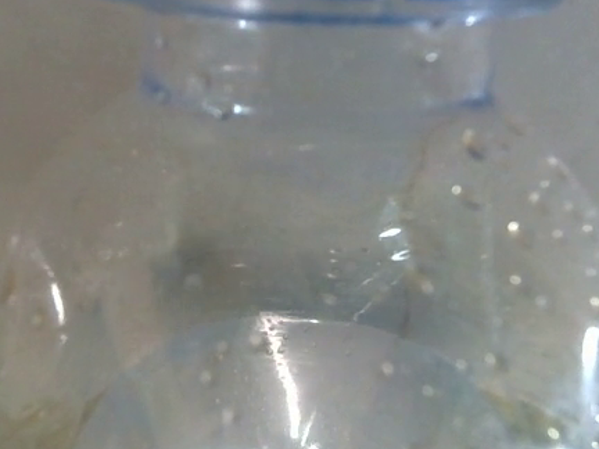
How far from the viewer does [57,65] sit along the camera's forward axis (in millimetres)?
79

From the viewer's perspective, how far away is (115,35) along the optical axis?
0.075 m

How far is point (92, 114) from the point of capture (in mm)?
82

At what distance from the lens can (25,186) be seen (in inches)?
3.64

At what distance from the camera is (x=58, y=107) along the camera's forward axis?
0.083 metres

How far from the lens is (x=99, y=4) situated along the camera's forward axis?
0.073 metres

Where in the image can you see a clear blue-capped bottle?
[308,351]
